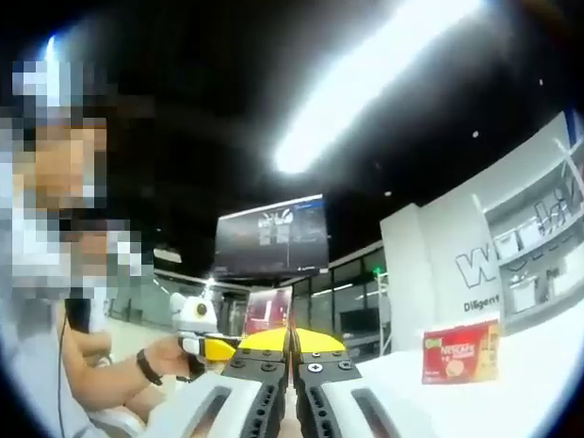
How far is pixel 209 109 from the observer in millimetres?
1703

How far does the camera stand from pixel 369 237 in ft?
11.526

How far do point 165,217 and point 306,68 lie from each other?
3.259 metres

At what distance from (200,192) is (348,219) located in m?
2.291

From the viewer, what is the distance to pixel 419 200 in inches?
101.71

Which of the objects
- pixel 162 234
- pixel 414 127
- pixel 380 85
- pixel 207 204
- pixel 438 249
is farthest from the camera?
pixel 162 234

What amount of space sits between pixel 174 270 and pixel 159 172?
10.881 feet

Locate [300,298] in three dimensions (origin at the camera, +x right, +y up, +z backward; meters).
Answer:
(0.219, -2.141, -5.099)

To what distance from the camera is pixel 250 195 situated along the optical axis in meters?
2.725

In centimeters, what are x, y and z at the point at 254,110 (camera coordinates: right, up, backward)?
(-36.5, 108.9, -175.5)

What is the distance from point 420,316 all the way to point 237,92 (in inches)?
127.45

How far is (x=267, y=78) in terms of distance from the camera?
4.863 feet

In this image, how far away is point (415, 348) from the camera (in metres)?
1.735

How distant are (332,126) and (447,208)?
6.680ft

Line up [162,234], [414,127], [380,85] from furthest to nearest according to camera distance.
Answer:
[162,234] → [414,127] → [380,85]

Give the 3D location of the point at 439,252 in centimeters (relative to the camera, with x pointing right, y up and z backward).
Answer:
(201.9, -41.7, -215.3)

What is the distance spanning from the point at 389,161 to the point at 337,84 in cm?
121.1

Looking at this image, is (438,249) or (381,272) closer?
(438,249)

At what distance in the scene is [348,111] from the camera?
1.518m

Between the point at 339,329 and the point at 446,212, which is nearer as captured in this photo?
the point at 446,212

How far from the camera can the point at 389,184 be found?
95.22 inches

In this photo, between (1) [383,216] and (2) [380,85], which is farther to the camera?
(1) [383,216]

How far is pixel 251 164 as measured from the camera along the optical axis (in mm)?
2295
